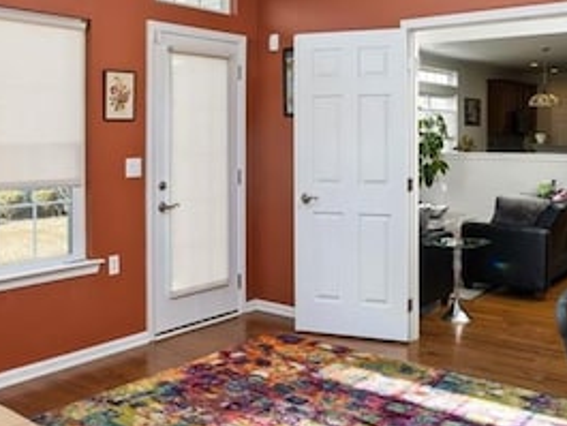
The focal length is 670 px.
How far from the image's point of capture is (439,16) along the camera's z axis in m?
4.36

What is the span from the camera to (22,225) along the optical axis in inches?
157

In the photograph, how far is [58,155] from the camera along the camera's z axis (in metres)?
4.05

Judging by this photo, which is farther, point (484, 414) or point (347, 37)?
point (347, 37)

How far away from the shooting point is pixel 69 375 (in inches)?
158

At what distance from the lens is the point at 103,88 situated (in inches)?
167

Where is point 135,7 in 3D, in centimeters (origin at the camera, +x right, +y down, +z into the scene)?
(-98, -137, 439)

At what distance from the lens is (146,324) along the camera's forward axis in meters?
4.65

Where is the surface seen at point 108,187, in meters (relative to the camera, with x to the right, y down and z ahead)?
(-1.13, -0.17, 4.34)

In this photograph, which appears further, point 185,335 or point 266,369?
point 185,335

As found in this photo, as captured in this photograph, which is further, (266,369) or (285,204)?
(285,204)

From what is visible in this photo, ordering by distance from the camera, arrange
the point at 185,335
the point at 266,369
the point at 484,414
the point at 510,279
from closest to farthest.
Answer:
the point at 484,414, the point at 266,369, the point at 185,335, the point at 510,279

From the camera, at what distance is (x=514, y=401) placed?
3.56 meters

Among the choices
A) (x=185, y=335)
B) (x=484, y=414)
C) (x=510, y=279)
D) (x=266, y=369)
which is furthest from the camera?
(x=510, y=279)

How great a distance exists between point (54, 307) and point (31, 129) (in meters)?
1.07

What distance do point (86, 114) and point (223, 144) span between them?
1.25m

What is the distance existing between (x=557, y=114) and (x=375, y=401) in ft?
35.6

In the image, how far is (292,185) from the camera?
5207 mm

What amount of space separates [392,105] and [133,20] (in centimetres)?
182

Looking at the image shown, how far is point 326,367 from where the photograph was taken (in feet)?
13.6

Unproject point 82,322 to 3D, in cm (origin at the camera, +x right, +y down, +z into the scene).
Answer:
(-125, 67, 425)

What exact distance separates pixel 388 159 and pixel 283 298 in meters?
1.48

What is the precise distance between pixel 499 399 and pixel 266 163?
2.57 m
